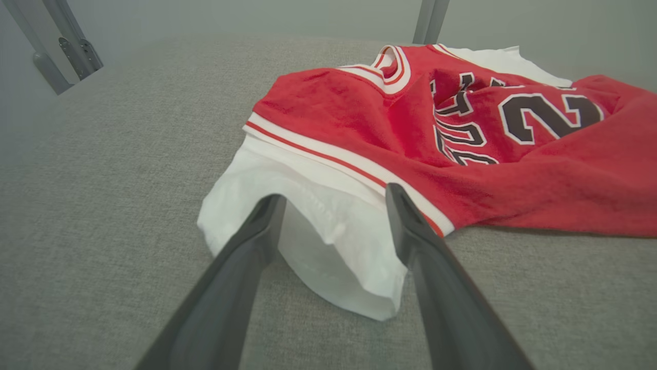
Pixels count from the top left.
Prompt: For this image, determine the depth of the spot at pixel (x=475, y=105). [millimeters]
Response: Depth: 198 mm.

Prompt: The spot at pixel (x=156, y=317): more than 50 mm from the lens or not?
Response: yes

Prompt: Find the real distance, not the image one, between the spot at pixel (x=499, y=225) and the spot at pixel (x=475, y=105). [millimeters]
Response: ~99 mm

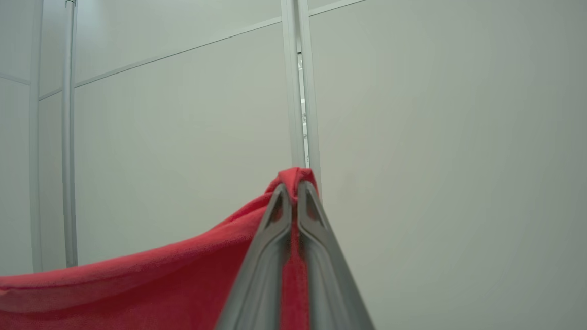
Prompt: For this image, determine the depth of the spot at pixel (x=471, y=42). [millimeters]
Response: Depth: 570 mm.

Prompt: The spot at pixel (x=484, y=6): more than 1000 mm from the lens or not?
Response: no

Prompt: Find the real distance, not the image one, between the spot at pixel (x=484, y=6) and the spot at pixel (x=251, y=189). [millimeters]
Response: ~727 mm

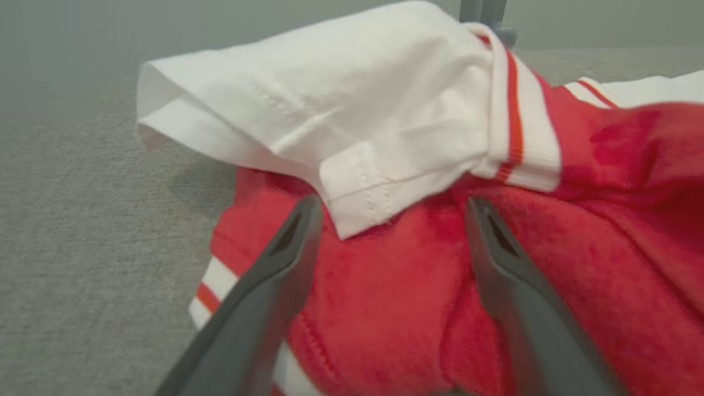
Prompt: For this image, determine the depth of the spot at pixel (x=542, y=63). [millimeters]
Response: Depth: 219 mm.

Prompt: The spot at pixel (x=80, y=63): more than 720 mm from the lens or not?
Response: no

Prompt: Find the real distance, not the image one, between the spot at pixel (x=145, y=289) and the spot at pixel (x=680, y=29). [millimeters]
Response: ~741 mm

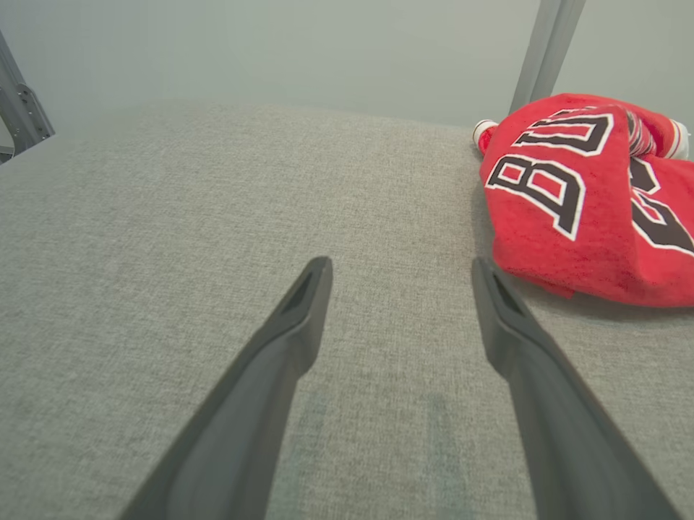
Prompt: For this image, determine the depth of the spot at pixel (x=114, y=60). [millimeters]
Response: Depth: 684 mm.

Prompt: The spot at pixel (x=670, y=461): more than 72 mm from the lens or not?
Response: yes

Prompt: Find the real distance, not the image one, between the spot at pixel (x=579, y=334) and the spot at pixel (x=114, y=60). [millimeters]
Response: ~865 mm

